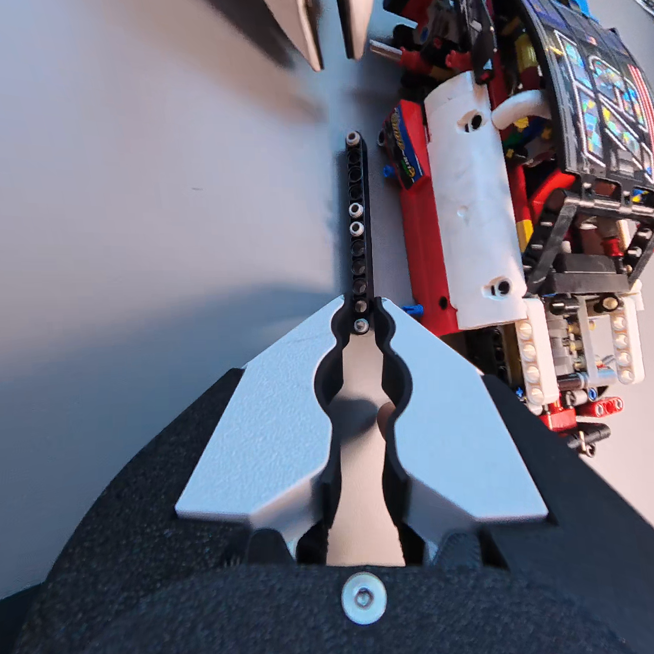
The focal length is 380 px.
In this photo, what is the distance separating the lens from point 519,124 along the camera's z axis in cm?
15.3

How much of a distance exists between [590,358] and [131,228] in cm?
18.8

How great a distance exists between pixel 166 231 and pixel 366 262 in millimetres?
73

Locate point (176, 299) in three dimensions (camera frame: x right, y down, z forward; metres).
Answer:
(-0.049, -0.009, 0.133)

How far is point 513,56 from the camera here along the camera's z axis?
0.148 m

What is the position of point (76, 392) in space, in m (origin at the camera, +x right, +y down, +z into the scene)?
(-0.072, 0.020, 0.119)

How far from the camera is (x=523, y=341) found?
13.0 centimetres

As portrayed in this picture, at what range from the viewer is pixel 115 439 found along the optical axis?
0.120m

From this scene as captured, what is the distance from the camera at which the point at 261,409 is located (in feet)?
0.281

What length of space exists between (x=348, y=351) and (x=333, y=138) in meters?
0.093

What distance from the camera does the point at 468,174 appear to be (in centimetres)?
13.7

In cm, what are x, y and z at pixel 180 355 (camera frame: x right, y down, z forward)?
(-4.7, 1.0, 13.1)

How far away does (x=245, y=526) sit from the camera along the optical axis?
0.063m

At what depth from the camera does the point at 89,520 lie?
6.9 centimetres

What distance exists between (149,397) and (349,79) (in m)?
0.159

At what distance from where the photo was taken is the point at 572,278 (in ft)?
0.437

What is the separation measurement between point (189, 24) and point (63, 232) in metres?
0.094
